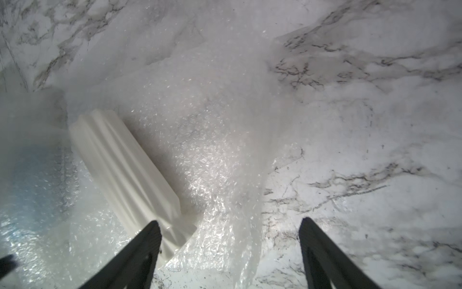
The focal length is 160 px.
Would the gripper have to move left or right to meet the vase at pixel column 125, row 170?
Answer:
Left.
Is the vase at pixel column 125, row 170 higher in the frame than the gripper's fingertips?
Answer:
Yes.
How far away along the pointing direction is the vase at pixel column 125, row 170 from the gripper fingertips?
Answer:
3.7 inches.
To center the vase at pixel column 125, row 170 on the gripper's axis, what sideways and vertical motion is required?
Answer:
Left 4.7 inches, down 1.1 inches.
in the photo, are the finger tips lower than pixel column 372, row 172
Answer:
Yes.
